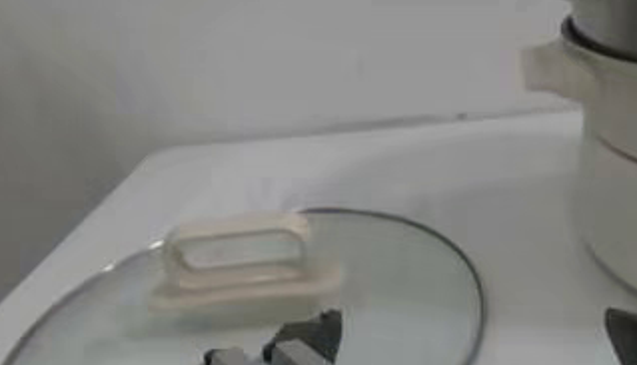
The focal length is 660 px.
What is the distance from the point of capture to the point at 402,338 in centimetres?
38.3

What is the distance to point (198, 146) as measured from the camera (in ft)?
2.523

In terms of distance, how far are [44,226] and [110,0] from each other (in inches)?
11.27

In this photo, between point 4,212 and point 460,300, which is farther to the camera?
point 4,212

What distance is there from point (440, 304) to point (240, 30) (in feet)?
1.381

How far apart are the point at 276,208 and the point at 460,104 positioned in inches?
10.04

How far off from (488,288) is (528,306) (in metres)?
0.032

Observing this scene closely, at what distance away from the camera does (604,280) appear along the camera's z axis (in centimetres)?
39.7

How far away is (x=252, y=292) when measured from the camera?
411 mm

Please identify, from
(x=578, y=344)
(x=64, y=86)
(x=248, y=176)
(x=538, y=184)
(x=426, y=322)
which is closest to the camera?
(x=578, y=344)

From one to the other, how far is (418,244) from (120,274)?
0.215 m

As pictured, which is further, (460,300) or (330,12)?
(330,12)

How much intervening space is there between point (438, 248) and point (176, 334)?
18.0cm

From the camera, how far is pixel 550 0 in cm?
65.4

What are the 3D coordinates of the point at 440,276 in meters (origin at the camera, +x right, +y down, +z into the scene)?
(0.081, 0.062, 0.429)

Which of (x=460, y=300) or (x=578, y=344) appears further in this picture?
(x=460, y=300)

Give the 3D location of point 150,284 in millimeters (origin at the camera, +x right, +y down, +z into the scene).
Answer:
(-114, 71, 486)

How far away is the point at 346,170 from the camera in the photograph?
0.633 metres

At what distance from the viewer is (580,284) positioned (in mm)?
398

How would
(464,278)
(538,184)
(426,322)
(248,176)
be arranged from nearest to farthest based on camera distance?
(426,322) → (464,278) → (538,184) → (248,176)

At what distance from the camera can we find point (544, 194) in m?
0.520

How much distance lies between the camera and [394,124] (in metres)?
0.732

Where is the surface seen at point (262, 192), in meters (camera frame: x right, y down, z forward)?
(-0.048, 0.009, 0.619)
